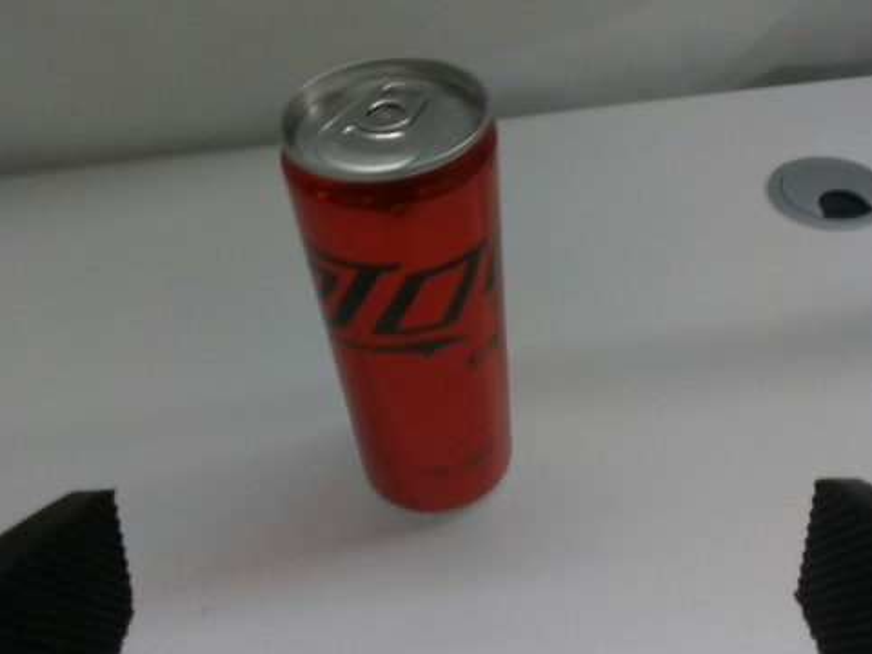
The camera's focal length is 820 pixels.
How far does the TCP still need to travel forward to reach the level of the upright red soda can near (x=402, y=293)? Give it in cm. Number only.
8.1
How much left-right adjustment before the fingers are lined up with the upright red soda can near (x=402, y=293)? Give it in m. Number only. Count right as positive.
-0.013
